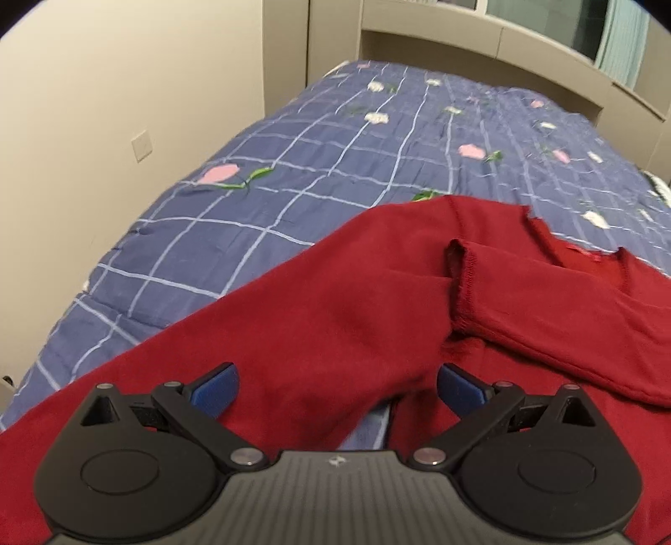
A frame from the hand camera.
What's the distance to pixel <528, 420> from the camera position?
Roughly 8.3 cm
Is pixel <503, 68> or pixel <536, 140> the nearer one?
Pixel <536, 140>
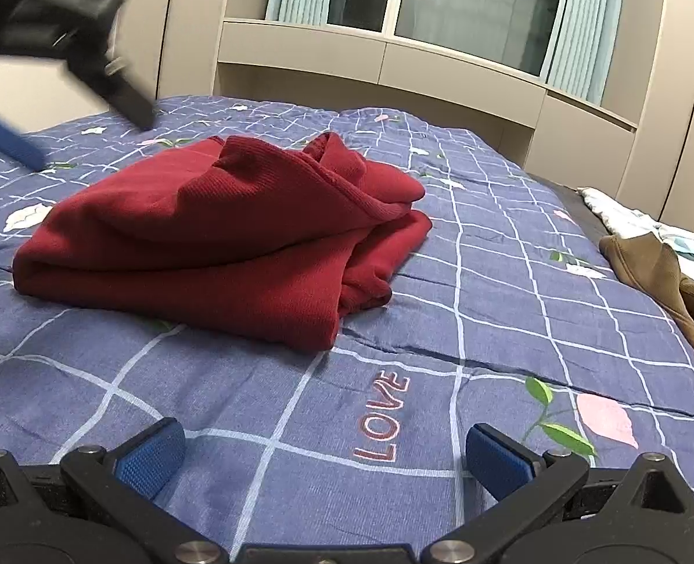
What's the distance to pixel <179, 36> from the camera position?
Roughly 159.1 cm
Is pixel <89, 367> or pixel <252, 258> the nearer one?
Pixel <89, 367>
